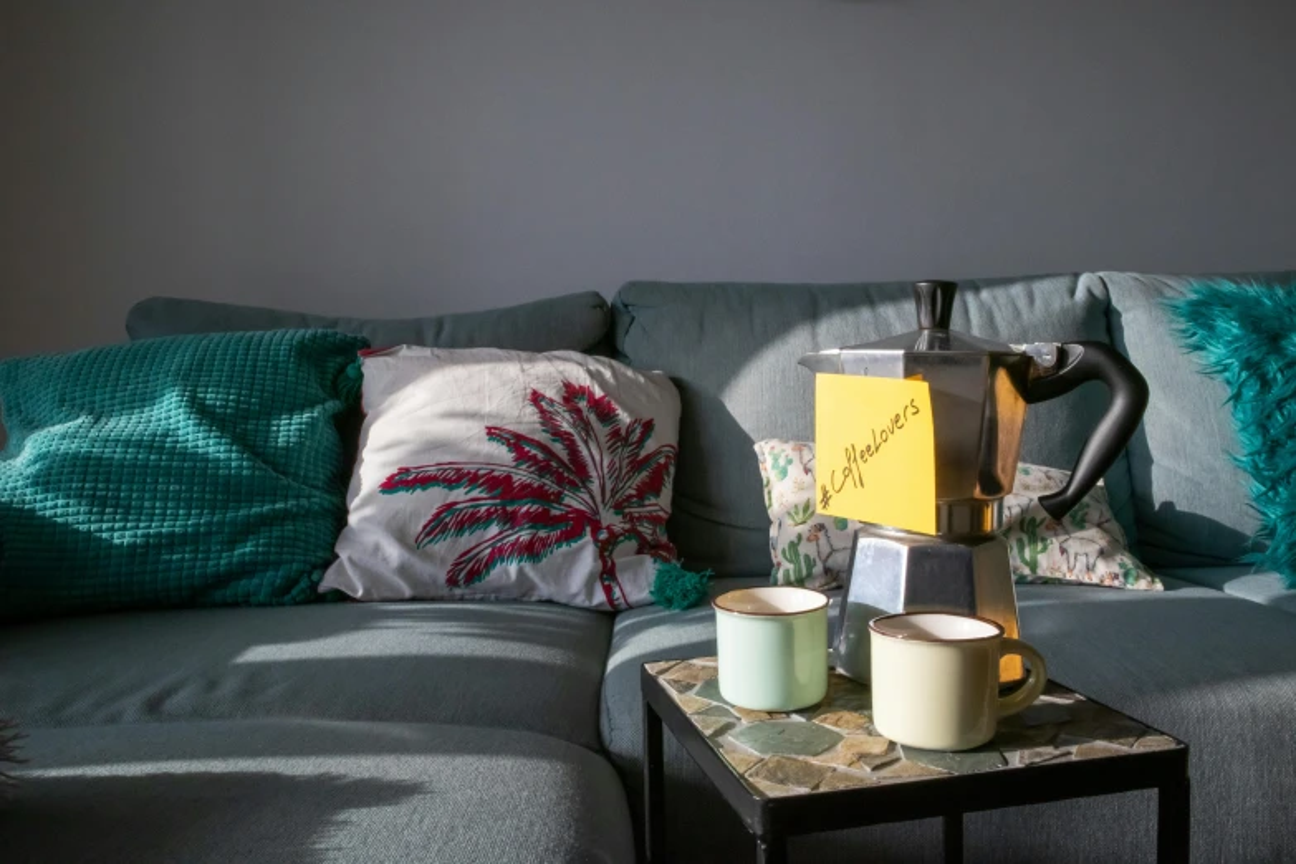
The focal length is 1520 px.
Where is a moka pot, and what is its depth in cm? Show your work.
Position in the image: (969, 467)
Opposite edges: (866, 679), (1025, 345)
Span in the image = √((1025 − 866)² + (679 − 345)²) = 370 px
Real span ≈ 24.8 cm
Distance = focal length × real span ÷ span in the image = 1520 × 24.8 ÷ 370 = 101.9 cm
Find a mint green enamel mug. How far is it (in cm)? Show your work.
Position in the image: (772, 648)
Opposite edges: (763, 588), (780, 710)
Span in the image = √((780 − 763)² + (710 − 588)²) = 123 px
Real span ≈ 8.0 cm
Distance = focal length × real span ÷ span in the image = 1520 × 8.0 ÷ 123 = 98.9 cm
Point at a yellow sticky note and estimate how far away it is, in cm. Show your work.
Position in the image: (874, 451)
Opposite edges: (853, 376), (897, 527)
Span in the image = √((897 − 853)² + (527 − 376)²) = 157 px
Real span ≈ 10.5 cm
Distance = focal length × real span ÷ span in the image = 1520 × 10.5 ÷ 157 = 101.7 cm
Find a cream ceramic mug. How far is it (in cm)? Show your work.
Position in the image: (944, 679)
Opposite edges: (873, 674), (1043, 686)
Span in the image = √((1043 − 873)² + (686 − 674)²) = 170 px
Real span ≈ 10.3 cm
Distance = focal length × real span ÷ span in the image = 1520 × 10.3 ÷ 170 = 92.1 cm
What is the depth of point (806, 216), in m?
2.272
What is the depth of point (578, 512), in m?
1.653
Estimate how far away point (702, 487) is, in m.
1.839
